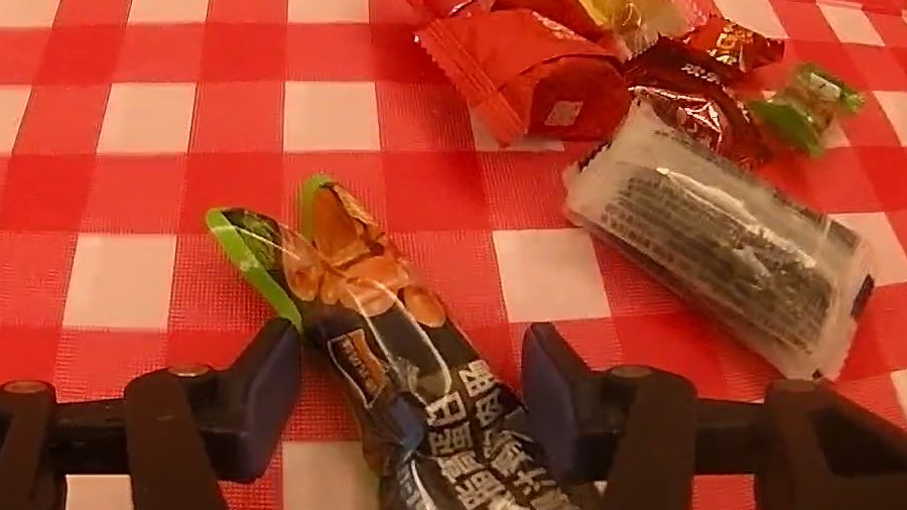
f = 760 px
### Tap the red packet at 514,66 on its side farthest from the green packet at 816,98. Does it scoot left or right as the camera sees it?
right

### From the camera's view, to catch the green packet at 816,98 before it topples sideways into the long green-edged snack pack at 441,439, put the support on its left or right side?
left

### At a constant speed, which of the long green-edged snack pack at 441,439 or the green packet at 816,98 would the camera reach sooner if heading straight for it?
the long green-edged snack pack

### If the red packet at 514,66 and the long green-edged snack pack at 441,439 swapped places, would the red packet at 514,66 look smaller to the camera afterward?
no

